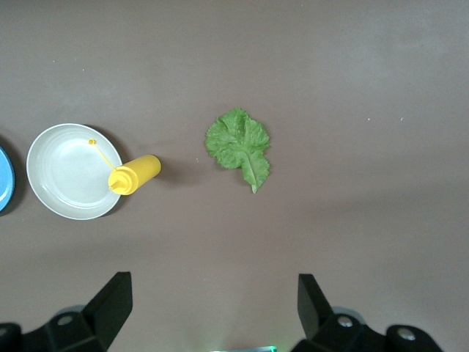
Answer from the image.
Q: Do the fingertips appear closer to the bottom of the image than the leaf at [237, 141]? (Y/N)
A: Y
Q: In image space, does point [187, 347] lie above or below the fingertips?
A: below
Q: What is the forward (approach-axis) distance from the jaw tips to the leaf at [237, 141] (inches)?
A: 16.0 in
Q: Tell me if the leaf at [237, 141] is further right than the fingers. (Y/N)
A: Y
